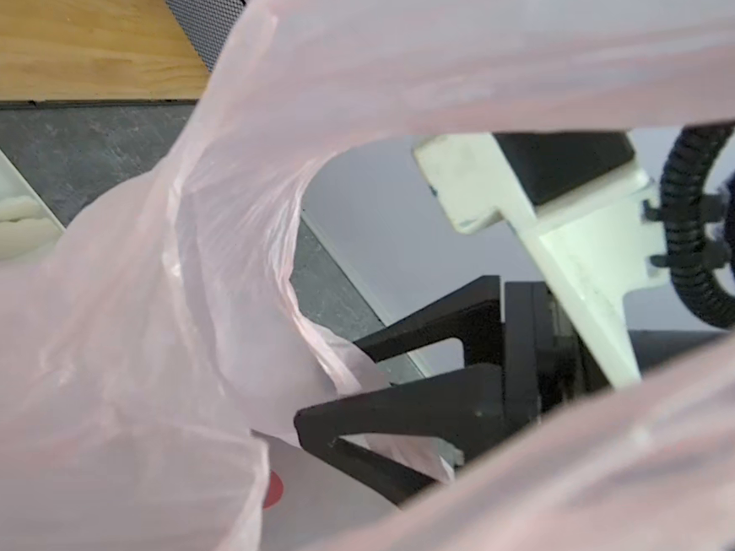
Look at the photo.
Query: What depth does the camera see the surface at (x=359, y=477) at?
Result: About 8.0 inches.
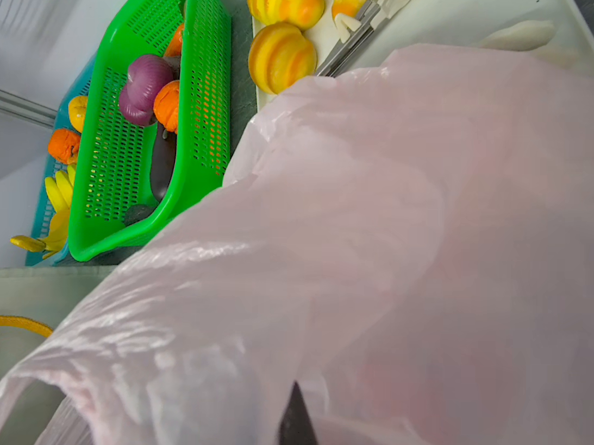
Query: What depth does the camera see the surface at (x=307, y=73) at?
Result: About 14.2 inches.
